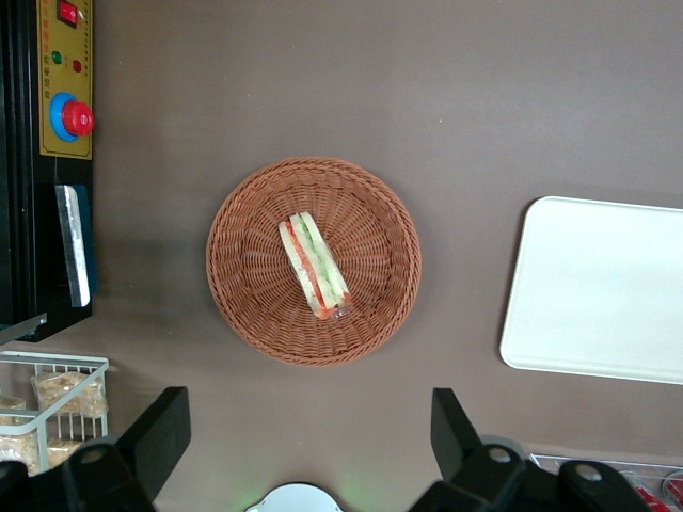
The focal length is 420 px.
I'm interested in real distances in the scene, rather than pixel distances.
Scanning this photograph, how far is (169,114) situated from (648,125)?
2.174 ft

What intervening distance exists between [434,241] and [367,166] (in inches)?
5.75

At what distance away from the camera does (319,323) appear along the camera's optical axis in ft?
2.04

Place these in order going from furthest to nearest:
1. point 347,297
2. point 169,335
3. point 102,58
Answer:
point 169,335 → point 102,58 → point 347,297

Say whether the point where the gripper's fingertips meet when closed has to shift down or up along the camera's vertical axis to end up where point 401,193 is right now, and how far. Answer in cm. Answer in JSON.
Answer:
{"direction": "up", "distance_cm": 15.0}

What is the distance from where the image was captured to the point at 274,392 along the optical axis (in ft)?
2.19

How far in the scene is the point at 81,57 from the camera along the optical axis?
52.3 centimetres

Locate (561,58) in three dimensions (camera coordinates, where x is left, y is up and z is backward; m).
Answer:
(-0.290, 0.272, -0.549)

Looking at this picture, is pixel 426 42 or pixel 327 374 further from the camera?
pixel 327 374

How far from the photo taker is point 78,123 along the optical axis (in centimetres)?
50.7

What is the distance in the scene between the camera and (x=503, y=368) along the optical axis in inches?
25.51

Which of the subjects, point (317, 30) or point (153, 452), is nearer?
point (153, 452)

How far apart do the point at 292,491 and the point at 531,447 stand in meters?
0.40

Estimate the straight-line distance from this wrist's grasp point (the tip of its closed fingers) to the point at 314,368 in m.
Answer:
0.51

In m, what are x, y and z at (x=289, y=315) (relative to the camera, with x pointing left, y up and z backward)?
(0.082, -0.081, -0.624)

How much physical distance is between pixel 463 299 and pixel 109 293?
54.6cm

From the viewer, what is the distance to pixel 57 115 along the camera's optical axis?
48.7cm

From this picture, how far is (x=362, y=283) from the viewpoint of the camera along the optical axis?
612 millimetres

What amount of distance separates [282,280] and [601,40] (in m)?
0.54

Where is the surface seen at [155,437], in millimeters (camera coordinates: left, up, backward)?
(55, -52, -120)

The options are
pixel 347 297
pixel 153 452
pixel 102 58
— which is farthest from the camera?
pixel 102 58

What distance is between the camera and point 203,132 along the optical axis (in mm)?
583

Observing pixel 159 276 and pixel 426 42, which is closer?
pixel 426 42

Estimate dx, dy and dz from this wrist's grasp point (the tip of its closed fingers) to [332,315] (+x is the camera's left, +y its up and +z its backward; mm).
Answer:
(3, -17, -375)

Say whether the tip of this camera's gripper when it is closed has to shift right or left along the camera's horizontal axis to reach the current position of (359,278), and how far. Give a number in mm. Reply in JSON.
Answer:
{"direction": "right", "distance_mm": 34}

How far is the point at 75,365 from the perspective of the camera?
0.65m

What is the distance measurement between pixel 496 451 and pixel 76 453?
0.348 feet
